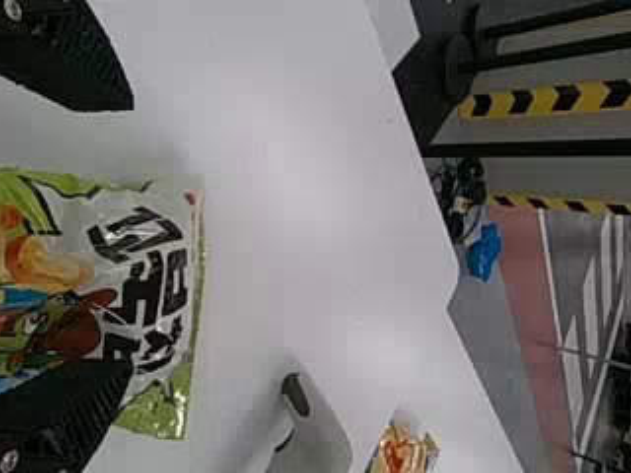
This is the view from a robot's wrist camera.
The range offset of the spot at pixel column 361, row 276 beyond the spot at pixel column 182, row 44 is 0.20 m.
Taking depth into account, the spot at pixel column 182, row 44 and the spot at pixel column 584, row 263 are 6.08 m apart.
The range from the camera to the spot at pixel column 584, row 263 is 5.34 m.
Looking at the spot at pixel column 353, row 154 and the spot at pixel column 273, row 316, the one further back is the spot at pixel column 353, row 154.
The distance from the camera to the spot at pixel column 436, row 430 is 0.81 m.
The range from the camera to the spot at pixel column 221, row 154 is 0.33 m.
The estimated distance from the spot at pixel column 353, row 154 to the spot at pixel column 221, row 154 is 0.17 m.
The distance separating the spot at pixel column 273, row 316 and the spot at pixel column 436, row 430 is roughly 0.57 m.
